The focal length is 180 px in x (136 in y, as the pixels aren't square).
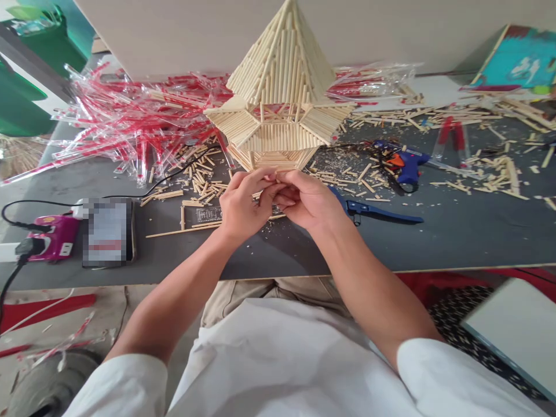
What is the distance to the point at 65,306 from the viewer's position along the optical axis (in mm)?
733

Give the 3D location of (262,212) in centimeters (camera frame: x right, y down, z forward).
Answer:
(-2.2, 0.8, 24.5)

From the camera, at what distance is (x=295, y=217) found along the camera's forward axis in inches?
10.21

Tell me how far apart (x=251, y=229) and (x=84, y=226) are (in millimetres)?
310

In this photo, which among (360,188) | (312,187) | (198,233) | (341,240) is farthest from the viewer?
(360,188)

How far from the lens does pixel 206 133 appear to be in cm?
40.2

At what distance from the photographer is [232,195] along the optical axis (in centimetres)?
21.4

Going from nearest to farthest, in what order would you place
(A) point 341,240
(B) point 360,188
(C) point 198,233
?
(A) point 341,240 → (C) point 198,233 → (B) point 360,188

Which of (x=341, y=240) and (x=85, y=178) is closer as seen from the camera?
(x=341, y=240)

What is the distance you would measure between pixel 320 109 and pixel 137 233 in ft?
1.36

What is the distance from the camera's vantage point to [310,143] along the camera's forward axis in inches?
10.85

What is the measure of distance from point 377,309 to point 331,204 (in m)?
0.19

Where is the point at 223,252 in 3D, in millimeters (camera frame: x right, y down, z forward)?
(-77, 82, 246)

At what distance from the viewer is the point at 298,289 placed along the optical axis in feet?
1.25

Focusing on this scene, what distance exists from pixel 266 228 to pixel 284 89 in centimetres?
25.9

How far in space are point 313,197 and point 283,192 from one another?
49 millimetres

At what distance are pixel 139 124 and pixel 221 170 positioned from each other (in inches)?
8.90

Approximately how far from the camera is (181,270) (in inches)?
9.34

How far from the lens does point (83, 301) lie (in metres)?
0.78

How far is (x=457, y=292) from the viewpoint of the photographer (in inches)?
20.92

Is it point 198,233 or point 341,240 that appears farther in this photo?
point 198,233

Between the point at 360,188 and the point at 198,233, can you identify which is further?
the point at 360,188

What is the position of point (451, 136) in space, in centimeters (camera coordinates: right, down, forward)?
(37.1, -20.7, 46.2)
